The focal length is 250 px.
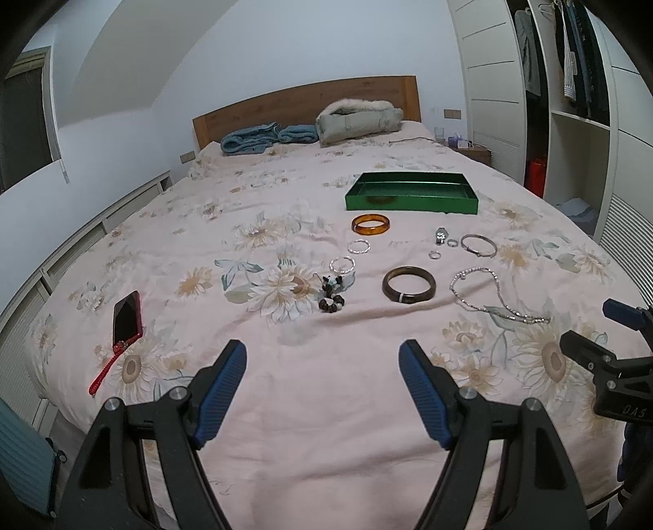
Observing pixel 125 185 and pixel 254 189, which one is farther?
pixel 125 185

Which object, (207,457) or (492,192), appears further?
(492,192)

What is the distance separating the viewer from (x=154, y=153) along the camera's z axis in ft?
5.748

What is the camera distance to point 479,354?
22.3 cm

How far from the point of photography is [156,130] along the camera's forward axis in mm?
1708

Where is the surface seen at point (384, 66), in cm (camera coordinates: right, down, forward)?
(47.4, -162.6, 140.7)

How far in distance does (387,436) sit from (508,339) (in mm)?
178

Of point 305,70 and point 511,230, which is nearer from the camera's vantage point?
point 511,230

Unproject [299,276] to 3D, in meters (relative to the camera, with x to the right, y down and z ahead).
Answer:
(-0.037, 0.003, 0.384)

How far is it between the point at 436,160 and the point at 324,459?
105.3 cm

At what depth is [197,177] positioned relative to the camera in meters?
1.442

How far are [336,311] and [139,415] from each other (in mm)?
268

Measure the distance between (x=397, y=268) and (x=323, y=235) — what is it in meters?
0.176

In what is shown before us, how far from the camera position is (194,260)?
19.24 inches

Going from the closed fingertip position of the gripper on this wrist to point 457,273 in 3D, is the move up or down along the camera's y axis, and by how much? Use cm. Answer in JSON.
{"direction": "up", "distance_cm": 3.7}

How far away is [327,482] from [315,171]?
0.960 meters

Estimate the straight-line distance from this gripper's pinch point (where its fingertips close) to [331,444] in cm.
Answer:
12.8

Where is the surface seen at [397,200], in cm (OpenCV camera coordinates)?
(16.0, -16.0, 50.9)

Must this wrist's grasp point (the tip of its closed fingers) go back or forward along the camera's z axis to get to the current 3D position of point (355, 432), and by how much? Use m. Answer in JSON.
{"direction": "forward", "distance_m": 0.061}

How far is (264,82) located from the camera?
60.24 inches

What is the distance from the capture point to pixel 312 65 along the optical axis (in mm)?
1440

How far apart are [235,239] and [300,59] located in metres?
1.828

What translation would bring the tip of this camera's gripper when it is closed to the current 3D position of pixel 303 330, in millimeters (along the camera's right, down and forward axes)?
(-23, 32, 168)

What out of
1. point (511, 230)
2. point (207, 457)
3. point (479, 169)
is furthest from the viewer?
point (479, 169)

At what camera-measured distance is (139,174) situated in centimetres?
159.9

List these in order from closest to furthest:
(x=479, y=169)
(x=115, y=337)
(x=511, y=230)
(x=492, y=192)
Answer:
(x=115, y=337), (x=511, y=230), (x=492, y=192), (x=479, y=169)

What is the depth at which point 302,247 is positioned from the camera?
453 millimetres
